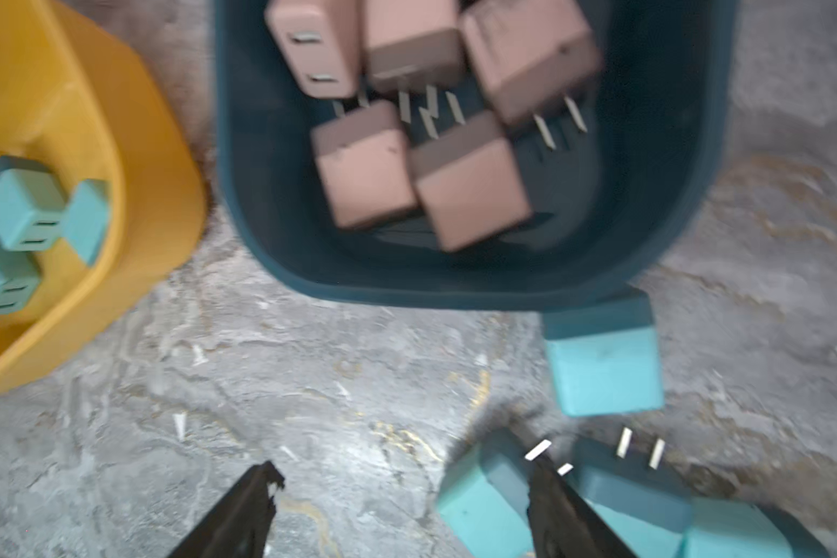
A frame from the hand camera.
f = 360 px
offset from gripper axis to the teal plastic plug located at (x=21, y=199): Left: 250mm / up: 28mm.
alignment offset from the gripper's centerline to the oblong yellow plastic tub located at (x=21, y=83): Left: 250mm / up: 90mm.
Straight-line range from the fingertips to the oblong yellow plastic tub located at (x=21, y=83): 331mm.
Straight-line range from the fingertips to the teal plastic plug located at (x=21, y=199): 301mm.
